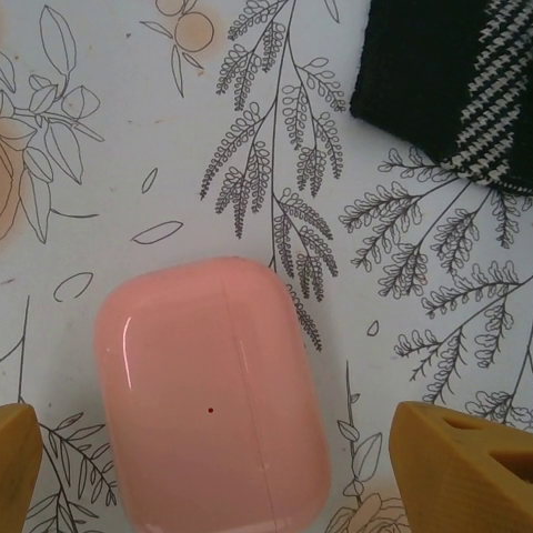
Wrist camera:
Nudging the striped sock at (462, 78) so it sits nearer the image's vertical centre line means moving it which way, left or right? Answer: left
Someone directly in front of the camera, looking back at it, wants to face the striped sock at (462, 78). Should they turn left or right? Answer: left
